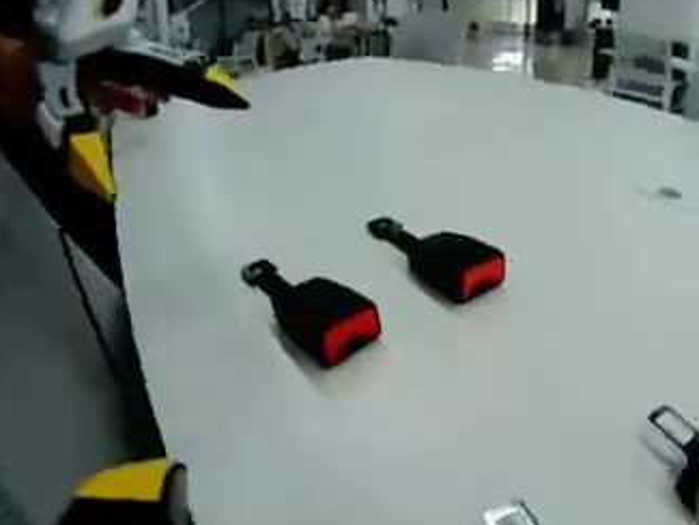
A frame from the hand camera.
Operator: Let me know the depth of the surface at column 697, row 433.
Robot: Around 0.184 m.
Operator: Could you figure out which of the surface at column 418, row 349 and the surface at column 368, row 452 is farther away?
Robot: The surface at column 418, row 349.
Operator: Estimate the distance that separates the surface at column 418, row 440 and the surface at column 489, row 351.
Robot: Around 0.095 m.
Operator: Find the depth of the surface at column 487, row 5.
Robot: Around 5.446 m.
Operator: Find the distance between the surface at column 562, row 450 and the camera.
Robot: Around 0.219 m.
